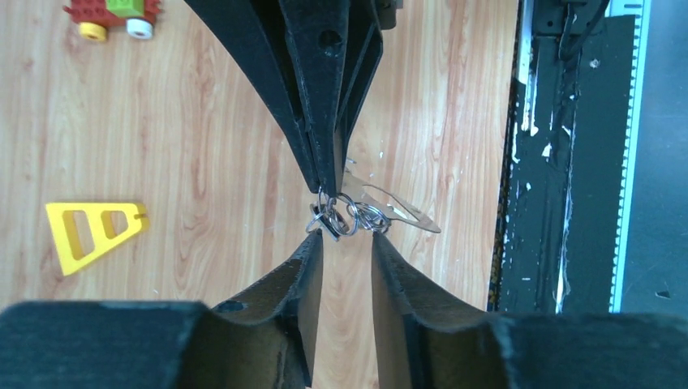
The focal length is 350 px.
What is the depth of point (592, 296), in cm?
38.6
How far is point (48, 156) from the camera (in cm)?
46.4
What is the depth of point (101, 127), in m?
0.454
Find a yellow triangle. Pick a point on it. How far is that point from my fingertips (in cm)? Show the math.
Where the fingertips would meet: pixel (347, 238), depth ~ 14.9 cm
Yellow triangle: pixel (61, 210), depth ~ 44.6 cm
Forward = object depth - fingertip depth = 44.6 - 14.9 = 29.7 cm
Right of the fingertips ~ -37.0 cm
Down from the fingertips ~ -0.1 cm
Distance = sqrt(forward**2 + right**2 + down**2) = sqrt(29.7**2 + (-37.0)**2 + (-0.1)**2) = 47.4 cm
